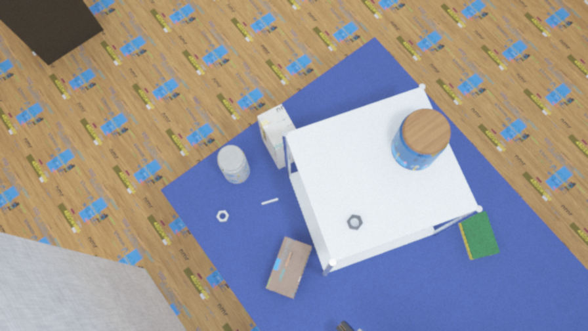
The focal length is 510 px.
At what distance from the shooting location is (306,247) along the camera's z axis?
1.161 meters

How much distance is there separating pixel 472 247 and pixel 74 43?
1.707 m

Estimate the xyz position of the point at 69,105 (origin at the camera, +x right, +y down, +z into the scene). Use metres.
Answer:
(-0.894, -0.239, 2.014)

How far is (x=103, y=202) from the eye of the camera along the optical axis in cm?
190.4

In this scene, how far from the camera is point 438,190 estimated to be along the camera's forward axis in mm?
936

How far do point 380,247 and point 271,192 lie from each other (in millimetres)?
299

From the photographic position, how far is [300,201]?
1.251 m

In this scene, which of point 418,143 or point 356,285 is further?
point 356,285

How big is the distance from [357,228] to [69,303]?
604 mm

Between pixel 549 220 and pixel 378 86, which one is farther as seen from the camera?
pixel 549 220

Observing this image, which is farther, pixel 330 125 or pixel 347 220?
pixel 330 125

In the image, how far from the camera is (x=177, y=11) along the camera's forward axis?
212.2cm

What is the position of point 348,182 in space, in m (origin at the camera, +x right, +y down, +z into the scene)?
(0.102, 0.032, 0.942)

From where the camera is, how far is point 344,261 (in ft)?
3.970

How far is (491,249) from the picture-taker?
3.934 feet

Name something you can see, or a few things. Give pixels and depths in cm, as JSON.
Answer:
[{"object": "box", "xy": [289, 267], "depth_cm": 114.9}, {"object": "sponge", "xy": [478, 236], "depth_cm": 120.7}, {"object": "jar", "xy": [233, 164], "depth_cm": 115.8}, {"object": "nut", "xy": [356, 217], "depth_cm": 91.3}]

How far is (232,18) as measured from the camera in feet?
6.920

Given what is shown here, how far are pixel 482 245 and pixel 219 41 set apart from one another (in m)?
1.356
